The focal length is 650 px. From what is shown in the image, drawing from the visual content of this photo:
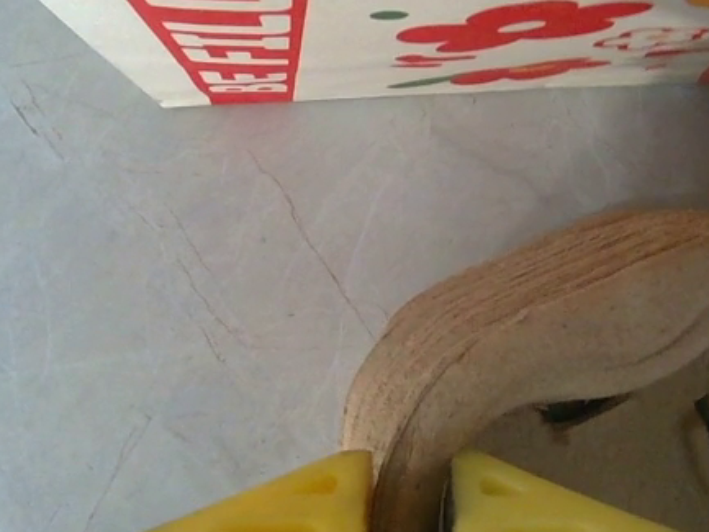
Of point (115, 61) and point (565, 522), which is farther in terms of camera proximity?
point (115, 61)

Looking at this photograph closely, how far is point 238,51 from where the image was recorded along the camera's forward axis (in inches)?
4.65

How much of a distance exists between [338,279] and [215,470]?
0.199 feet

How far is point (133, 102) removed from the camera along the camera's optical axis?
164 millimetres

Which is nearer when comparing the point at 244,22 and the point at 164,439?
the point at 244,22

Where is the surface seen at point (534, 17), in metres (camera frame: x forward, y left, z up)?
(0.109, -0.031, 0.043)

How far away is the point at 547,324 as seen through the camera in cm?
8.5

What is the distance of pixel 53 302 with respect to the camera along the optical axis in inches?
6.56

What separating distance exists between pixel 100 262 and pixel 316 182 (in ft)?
0.191

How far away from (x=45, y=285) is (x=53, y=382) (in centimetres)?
2.5

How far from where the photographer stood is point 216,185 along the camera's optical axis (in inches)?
6.62

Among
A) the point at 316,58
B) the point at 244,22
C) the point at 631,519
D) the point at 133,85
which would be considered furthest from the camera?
the point at 133,85

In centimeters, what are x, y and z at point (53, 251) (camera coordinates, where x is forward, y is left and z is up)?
(16.5, 7.5, 0.4)

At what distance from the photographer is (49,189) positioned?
16.4 cm

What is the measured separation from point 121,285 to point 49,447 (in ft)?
0.149

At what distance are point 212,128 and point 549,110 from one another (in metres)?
0.092

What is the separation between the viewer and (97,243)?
16.6cm

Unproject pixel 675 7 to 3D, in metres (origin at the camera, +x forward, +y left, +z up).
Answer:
(0.108, -0.057, 0.046)

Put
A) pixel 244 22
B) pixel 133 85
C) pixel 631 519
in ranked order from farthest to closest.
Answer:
pixel 133 85
pixel 244 22
pixel 631 519

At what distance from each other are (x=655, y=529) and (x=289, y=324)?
0.389 feet

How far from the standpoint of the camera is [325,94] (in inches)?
6.34

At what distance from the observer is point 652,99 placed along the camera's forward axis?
0.180 meters

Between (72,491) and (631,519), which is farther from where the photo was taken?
(72,491)
